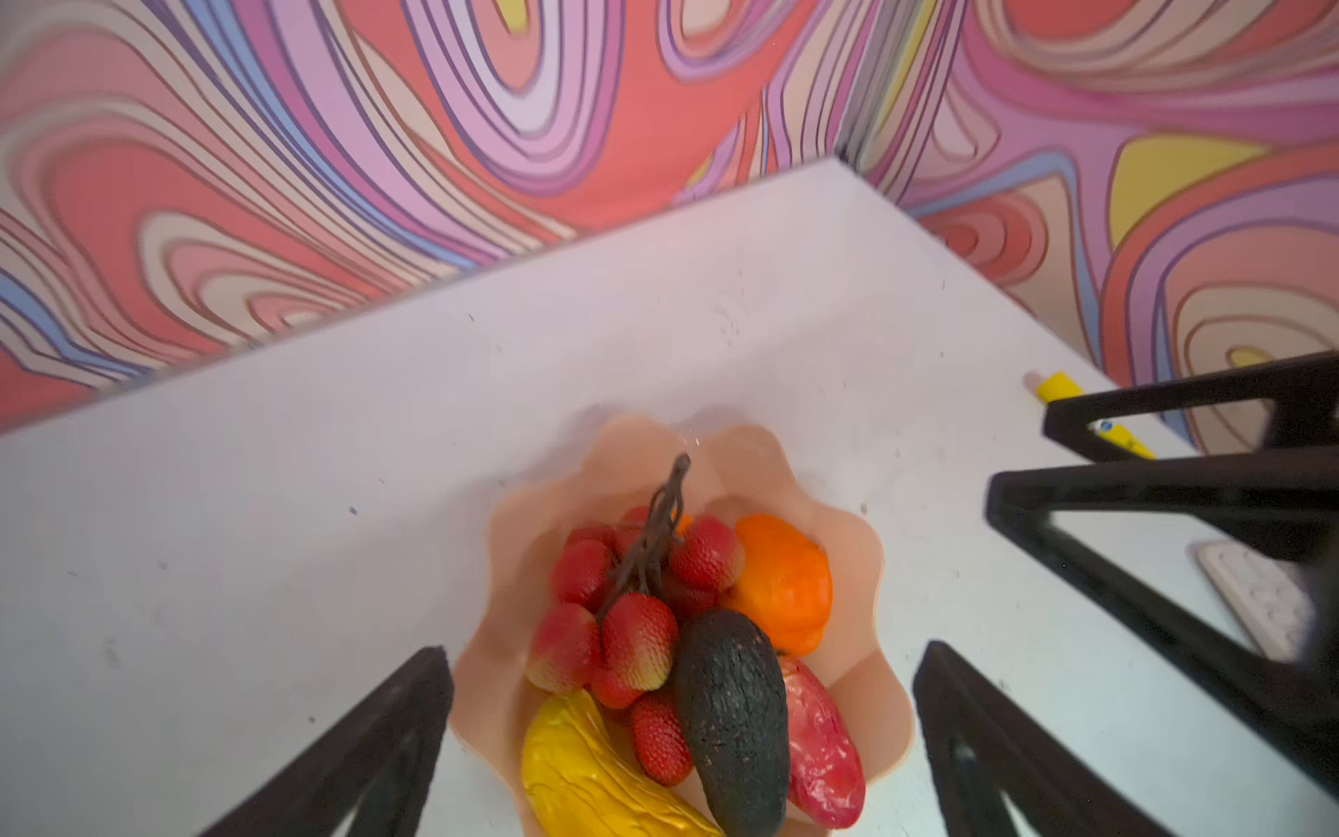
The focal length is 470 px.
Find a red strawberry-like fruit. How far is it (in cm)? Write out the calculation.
Pixel: (565, 643)
Endpoints: (531, 641), (599, 655)
Size in the image = √((599 - 531)² + (655 - 641)²) = 69 px
True size ≈ 3.3 cm
Distance from the camera = focal length · true size / size in the image = 470 · 3.3 / 69 = 22.5 cm
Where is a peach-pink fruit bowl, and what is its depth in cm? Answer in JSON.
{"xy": [741, 480], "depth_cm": 34.0}
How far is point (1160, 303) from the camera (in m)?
0.466
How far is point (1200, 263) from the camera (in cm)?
43.1
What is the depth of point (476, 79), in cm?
40.6
